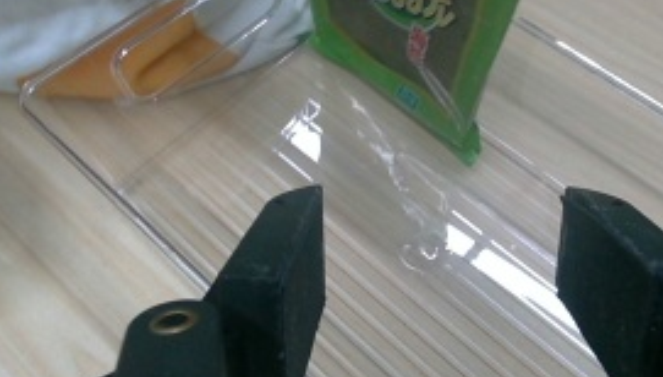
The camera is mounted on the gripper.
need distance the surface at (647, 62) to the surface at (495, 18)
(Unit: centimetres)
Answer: 16.7cm
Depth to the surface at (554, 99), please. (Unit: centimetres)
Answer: 28.0cm
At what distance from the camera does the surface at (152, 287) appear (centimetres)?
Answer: 24.4cm
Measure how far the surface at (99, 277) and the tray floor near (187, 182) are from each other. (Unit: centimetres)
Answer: 5.7cm
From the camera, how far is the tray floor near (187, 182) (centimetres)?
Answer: 26.8cm
